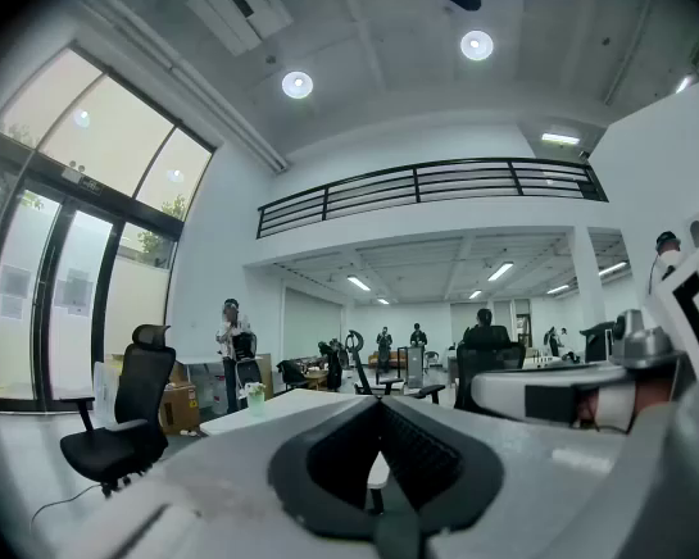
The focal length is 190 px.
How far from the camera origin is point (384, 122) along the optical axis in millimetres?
3088

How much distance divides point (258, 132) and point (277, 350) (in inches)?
174.90

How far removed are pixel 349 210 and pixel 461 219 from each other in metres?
1.657

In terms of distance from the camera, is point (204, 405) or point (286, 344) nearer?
point (204, 405)

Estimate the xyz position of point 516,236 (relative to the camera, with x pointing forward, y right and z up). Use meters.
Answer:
(2.435, 2.636, 0.757)

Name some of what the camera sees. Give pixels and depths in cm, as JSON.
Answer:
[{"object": "table", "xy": [278, 410], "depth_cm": 79.4}]

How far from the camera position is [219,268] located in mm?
2994

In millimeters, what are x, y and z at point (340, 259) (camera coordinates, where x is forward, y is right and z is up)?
(3741, -175, 384)

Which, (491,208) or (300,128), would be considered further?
(300,128)

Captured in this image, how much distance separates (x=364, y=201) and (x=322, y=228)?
2.553 ft

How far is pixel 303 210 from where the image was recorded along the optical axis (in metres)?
3.391

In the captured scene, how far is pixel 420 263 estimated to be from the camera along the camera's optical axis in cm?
383.5

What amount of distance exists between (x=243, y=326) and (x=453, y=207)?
305.7 centimetres

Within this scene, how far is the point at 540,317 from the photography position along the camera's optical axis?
4167 mm

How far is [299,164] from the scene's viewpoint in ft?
13.082

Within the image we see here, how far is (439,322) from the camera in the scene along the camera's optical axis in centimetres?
500.3

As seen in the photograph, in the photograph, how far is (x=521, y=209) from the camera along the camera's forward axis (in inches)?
73.01

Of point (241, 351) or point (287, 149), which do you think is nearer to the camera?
point (241, 351)
